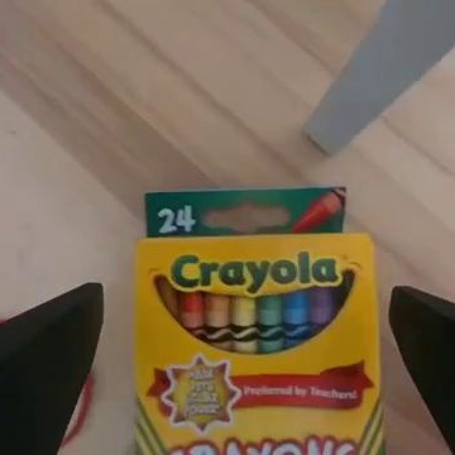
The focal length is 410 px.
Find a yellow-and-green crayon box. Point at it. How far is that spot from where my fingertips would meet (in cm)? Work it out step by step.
Where the fingertips would meet: pixel (255, 299), depth: about 10.9 cm
Yellow-and-green crayon box: pixel (259, 372), depth: about 11.4 cm
Ahead = object depth - fingertip depth = 11.4 - 10.9 = 0.5 cm
Right of the fingertips: about 0.2 cm
Down from the fingertips: about 2.1 cm
Total distance = sqrt(ahead^2 + right^2 + down^2) = sqrt(0.5^2 + 0.2^2 + 2.1^2) = 2.2 cm
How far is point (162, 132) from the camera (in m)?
0.15
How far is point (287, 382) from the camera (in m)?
0.11
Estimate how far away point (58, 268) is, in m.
0.14
